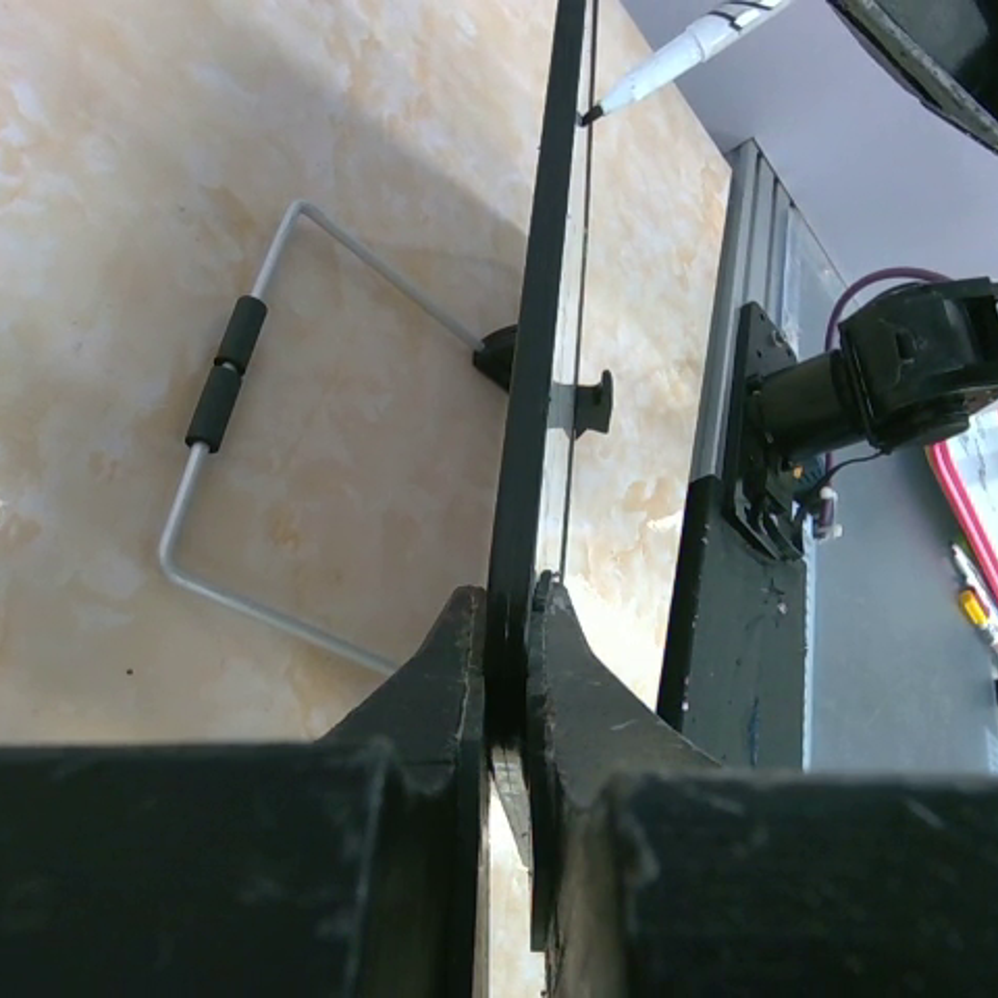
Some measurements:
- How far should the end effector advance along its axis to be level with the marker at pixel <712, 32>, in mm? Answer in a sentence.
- The forward offset of the marker at pixel <712, 32> from the gripper's fingertips along the approach axis is 147 mm.
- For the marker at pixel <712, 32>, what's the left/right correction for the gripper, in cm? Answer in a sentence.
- In the left-right direction, the marker at pixel <712, 32> is displaced from the claw by 5.2 cm to the right.
